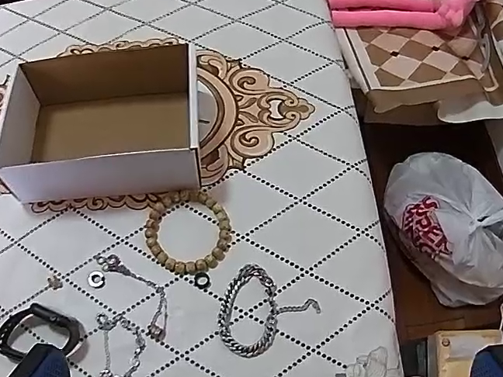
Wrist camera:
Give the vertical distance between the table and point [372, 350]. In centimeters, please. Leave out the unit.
0.0
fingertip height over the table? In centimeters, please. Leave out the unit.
25.9
